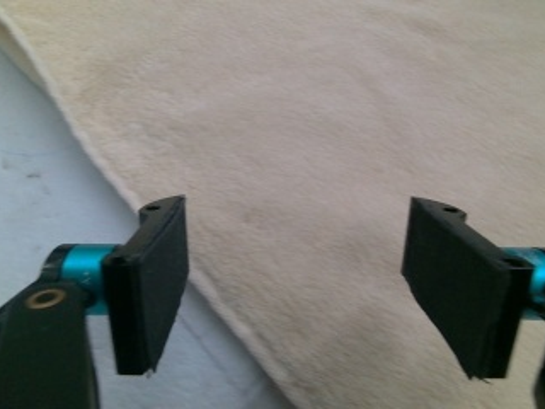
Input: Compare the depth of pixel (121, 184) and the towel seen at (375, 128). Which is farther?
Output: towel seen at (375, 128)
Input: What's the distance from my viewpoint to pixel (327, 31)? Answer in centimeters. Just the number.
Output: 21.9
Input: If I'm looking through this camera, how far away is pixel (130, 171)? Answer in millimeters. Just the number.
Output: 156
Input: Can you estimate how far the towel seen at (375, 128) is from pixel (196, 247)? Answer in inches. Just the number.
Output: 4.2
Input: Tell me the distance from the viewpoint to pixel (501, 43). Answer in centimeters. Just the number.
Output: 23.8
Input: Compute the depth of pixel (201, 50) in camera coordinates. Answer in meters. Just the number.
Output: 0.197
